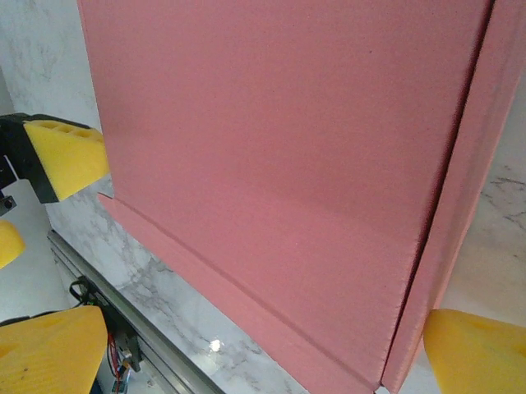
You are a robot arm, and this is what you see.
<question>Fingertips: closer than 1 inch to the paper box at x=288, y=156? (Y/N)</question>
<answer>N.</answer>
